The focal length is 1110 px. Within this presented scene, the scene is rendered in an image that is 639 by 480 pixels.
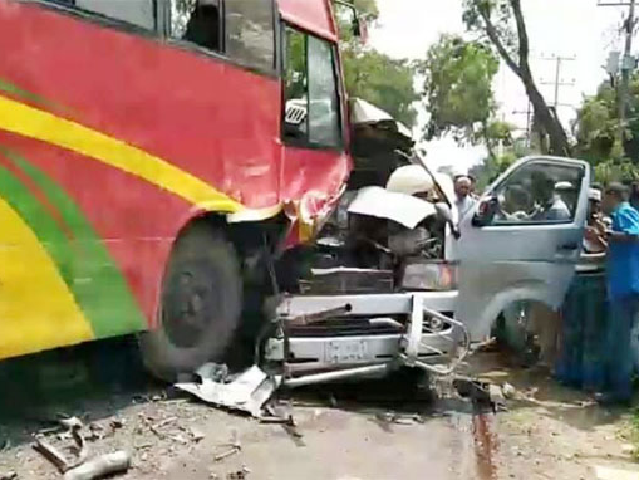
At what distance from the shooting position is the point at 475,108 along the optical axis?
154 feet

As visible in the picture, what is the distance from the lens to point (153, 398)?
670 centimetres

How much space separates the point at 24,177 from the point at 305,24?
3861 millimetres

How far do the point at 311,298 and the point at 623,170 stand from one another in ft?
60.2

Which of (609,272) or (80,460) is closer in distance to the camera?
(80,460)

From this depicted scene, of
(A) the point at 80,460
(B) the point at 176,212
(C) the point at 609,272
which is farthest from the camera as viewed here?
(C) the point at 609,272

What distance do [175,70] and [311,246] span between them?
79.4 inches

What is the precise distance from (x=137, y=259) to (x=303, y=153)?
2600 mm

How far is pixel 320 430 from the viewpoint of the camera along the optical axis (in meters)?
6.46

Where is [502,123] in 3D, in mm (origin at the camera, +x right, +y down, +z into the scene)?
(8444, -5350, 51087)

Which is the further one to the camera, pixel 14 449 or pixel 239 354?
pixel 239 354

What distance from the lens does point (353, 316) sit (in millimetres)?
7329

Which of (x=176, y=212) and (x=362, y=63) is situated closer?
(x=176, y=212)

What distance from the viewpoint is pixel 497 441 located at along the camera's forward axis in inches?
269

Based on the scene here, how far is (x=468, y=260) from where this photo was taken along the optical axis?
8.21 m

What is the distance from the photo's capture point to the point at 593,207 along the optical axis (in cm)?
886

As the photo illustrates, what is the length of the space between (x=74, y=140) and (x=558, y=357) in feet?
15.3

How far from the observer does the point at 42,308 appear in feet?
18.4

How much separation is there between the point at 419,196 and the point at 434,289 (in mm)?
1064

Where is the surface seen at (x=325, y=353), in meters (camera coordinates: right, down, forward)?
(0.04, 0.74, 7.17)

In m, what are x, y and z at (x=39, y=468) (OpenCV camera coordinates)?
(-1.32, 1.08, 5.24)

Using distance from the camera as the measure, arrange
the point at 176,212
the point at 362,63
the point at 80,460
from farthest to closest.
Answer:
1. the point at 362,63
2. the point at 176,212
3. the point at 80,460

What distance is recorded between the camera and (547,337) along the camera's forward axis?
9.18 m
